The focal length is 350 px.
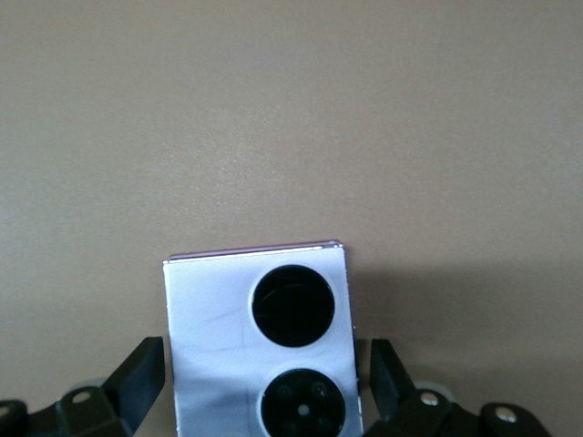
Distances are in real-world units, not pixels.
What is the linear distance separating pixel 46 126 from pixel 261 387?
15.4 cm

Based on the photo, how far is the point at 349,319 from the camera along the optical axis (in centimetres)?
13.0

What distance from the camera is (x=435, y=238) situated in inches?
5.91

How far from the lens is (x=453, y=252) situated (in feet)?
0.49

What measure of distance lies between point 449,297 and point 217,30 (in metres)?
0.16

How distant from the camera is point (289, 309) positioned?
129mm

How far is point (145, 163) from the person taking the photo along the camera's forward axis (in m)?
0.16

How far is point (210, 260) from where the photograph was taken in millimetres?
133

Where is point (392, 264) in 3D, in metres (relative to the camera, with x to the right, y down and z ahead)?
(0.042, 0.019, 0.151)

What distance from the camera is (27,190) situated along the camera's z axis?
164 millimetres

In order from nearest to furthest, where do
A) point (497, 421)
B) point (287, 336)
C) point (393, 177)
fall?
point (497, 421), point (287, 336), point (393, 177)

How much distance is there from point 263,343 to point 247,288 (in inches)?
0.84

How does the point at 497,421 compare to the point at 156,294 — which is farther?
the point at 156,294

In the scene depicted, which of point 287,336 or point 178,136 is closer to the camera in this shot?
point 287,336

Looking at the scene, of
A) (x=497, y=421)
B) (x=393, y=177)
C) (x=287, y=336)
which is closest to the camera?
(x=497, y=421)

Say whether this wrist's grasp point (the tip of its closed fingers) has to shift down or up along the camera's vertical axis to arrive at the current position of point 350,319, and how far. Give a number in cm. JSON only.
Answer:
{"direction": "up", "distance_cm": 2.3}

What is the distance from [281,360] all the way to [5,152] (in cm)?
16.1

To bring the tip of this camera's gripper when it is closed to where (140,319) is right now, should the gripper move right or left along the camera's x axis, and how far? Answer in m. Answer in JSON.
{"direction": "left", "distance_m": 0.058}

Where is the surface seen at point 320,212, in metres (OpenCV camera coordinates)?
(0.011, -0.003, 0.154)

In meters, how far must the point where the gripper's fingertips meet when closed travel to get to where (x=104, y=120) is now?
0.13

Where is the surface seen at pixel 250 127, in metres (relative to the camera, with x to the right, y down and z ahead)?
(-0.020, -0.041, 0.159)

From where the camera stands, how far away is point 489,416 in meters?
0.10

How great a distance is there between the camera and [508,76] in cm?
15.2

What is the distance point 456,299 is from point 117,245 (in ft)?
0.50

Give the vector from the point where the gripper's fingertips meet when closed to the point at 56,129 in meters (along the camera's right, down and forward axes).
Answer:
(-0.101, -0.102, 0.001)

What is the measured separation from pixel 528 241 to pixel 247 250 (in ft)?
0.39
